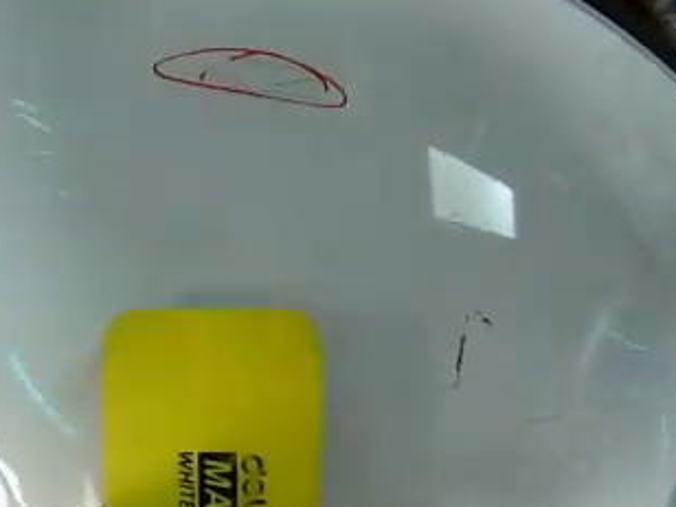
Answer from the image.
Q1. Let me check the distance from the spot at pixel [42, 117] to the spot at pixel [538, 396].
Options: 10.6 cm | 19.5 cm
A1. 19.5 cm

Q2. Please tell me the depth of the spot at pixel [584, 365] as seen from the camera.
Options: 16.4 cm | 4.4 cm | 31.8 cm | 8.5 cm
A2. 16.4 cm

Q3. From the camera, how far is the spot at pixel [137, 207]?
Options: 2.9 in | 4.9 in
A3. 4.9 in

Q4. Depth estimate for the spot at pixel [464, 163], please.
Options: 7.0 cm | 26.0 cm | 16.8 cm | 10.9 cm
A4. 16.8 cm

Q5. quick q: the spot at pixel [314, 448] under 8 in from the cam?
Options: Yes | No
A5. Yes

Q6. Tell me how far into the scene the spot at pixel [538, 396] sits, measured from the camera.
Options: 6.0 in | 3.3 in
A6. 6.0 in

